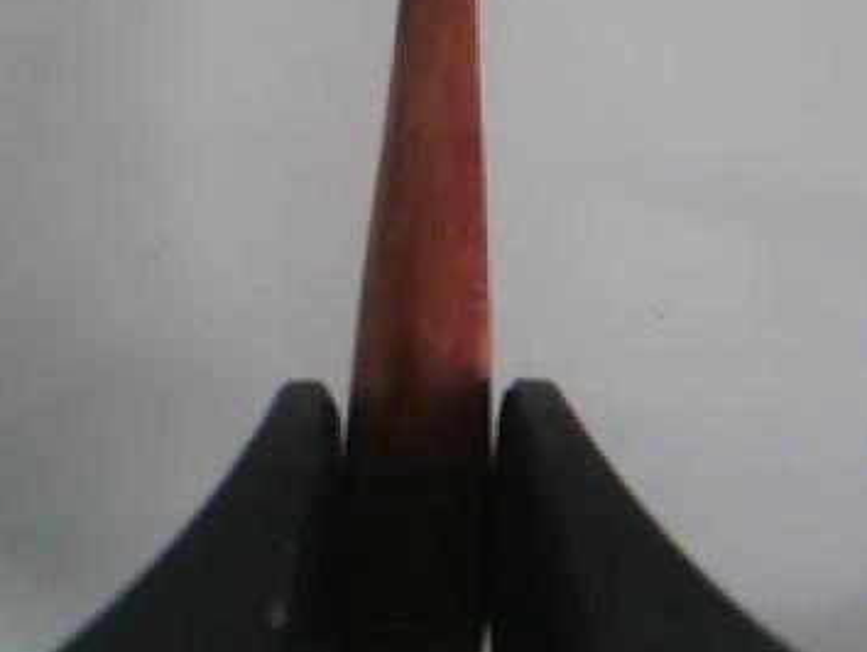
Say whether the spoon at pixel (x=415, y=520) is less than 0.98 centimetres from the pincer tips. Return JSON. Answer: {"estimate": false}
